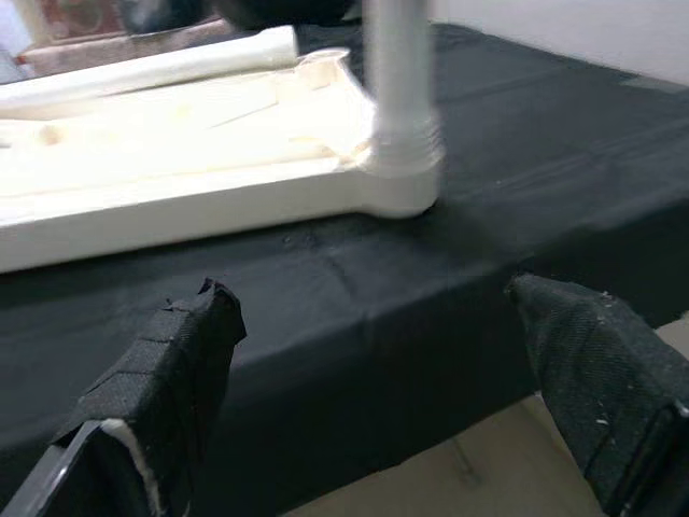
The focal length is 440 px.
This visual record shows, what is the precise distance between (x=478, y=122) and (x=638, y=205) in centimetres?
17.1

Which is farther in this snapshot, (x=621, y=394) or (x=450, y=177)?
(x=450, y=177)

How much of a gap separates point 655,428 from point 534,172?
278 millimetres

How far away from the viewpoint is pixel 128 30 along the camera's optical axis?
0.988m

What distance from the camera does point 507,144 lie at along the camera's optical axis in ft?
1.153

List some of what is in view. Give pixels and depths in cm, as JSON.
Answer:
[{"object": "corner socket", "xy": [403, 183], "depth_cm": 27.1}]

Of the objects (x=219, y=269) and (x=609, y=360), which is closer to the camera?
(x=609, y=360)

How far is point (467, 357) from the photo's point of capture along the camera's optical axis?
0.769ft

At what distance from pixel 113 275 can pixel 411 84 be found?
0.208m

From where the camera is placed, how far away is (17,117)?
0.449 m

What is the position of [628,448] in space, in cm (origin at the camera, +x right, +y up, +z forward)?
(4.2, -2.9, 6.5)

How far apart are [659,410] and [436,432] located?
203mm

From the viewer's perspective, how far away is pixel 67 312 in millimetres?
242

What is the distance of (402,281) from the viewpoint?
0.765ft

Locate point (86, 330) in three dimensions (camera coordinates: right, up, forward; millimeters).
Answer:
(-138, -38, 230)

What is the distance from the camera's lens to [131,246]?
0.266m

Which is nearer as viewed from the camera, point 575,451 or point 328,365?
point 575,451

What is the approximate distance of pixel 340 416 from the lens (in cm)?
22.0
